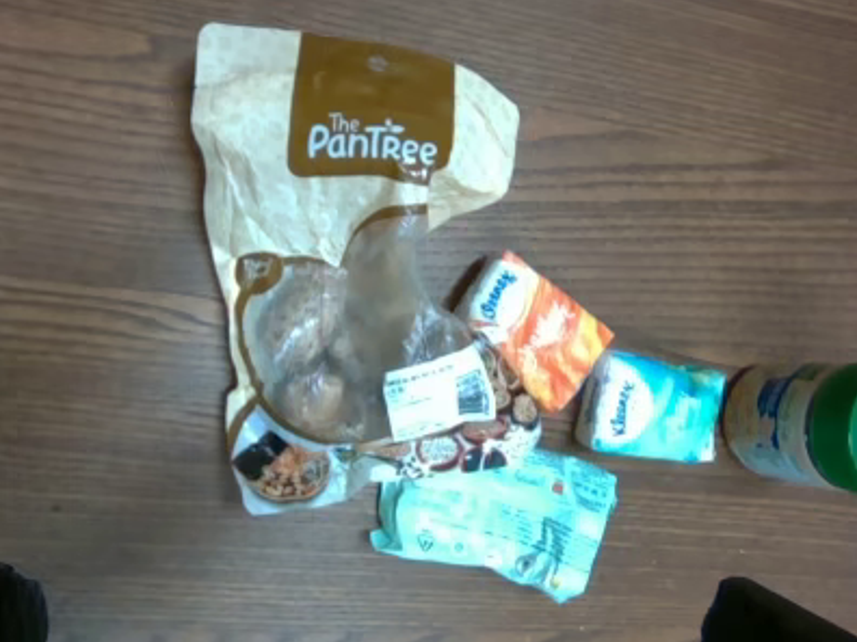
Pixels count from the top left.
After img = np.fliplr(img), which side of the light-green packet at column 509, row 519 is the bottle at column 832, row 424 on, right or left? left
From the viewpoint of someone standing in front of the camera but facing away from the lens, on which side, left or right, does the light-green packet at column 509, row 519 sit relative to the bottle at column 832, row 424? left
